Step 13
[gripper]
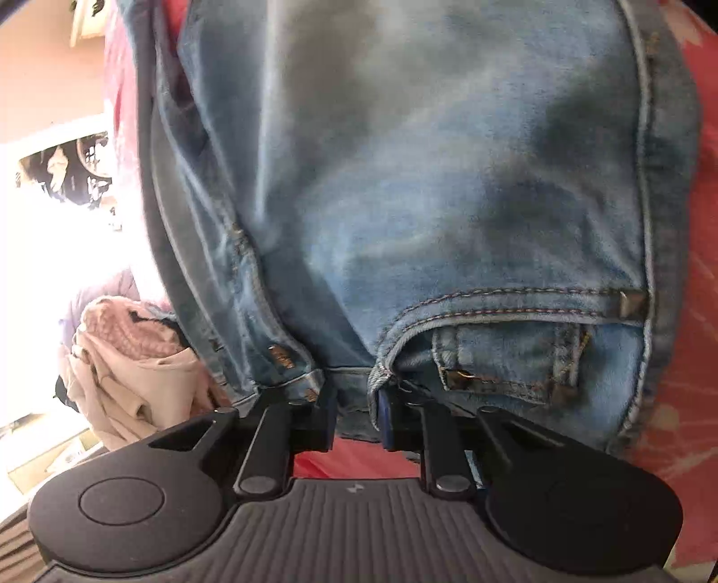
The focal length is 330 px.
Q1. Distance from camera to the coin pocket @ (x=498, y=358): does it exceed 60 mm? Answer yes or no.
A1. Yes.

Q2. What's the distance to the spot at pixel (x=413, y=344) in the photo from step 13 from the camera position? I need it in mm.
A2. 109 mm.

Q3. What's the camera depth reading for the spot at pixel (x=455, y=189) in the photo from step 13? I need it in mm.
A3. 90 mm.

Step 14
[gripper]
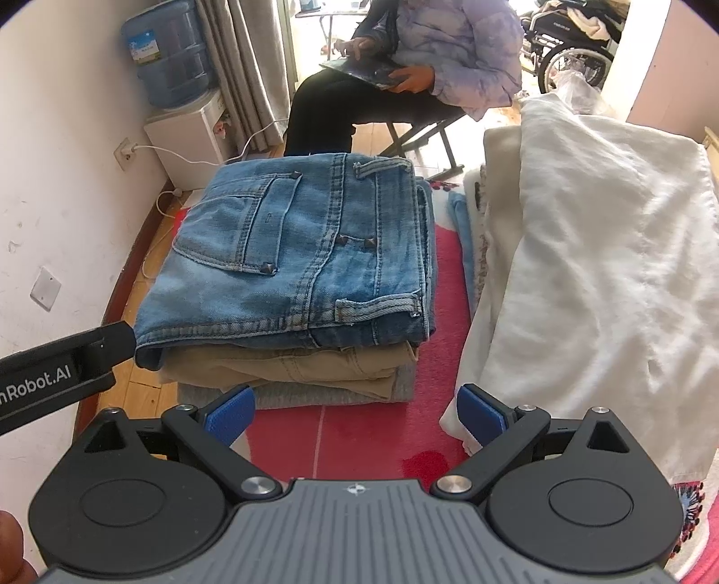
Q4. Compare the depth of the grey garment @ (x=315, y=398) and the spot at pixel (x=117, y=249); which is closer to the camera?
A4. The grey garment @ (x=315, y=398).

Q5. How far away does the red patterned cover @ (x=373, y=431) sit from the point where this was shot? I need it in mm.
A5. 286 mm.

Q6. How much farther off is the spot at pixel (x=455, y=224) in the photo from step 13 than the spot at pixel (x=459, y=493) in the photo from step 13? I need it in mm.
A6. 42 mm.

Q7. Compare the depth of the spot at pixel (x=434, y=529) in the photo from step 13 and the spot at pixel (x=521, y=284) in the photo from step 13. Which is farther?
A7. The spot at pixel (x=521, y=284) in the photo from step 13.

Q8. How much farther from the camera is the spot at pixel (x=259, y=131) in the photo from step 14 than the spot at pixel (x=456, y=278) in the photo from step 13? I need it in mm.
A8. 960 mm.

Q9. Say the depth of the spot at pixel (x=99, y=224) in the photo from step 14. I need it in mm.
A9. 738 mm.

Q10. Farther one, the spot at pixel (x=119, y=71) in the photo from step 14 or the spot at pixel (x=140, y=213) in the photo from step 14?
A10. The spot at pixel (x=140, y=213) in the photo from step 14.

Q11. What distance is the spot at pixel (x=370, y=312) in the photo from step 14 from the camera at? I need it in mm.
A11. 190 mm.

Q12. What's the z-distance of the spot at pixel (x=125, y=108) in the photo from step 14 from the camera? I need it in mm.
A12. 713 mm.

